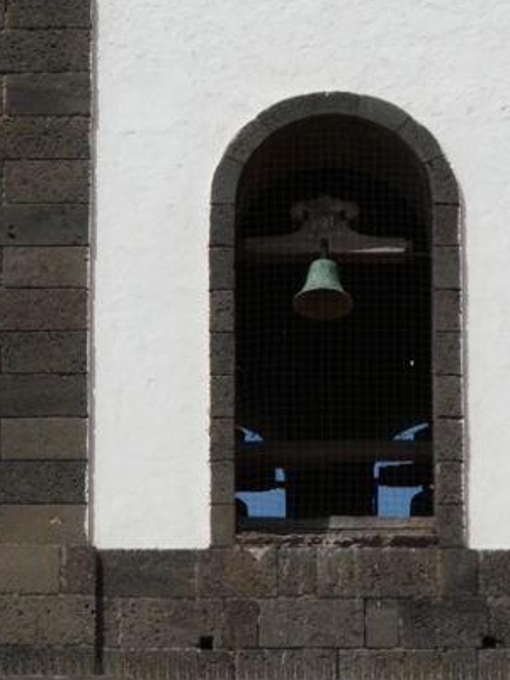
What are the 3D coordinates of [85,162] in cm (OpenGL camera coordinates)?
(-87, 91, -2758)

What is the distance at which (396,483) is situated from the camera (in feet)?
91.2

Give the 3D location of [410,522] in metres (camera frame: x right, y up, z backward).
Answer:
(0.78, -0.92, -27.03)

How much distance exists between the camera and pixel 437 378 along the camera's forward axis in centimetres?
2717

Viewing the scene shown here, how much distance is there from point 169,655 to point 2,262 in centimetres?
232

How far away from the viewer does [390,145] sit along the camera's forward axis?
27.8 metres

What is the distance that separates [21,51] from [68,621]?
3.20 meters

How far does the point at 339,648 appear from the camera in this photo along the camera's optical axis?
26.5 meters

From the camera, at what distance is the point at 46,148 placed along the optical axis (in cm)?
2763

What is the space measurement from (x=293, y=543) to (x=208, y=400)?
88 cm

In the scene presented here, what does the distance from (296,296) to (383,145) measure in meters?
0.93

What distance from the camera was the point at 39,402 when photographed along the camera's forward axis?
88.7 ft

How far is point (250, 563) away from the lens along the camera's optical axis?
1050 inches

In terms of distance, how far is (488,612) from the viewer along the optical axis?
2661cm

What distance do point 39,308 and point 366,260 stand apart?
183cm

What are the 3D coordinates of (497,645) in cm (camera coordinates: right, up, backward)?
(120, -151, -2653)

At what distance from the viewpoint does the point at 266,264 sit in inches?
1097

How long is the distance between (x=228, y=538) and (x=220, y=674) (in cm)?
74
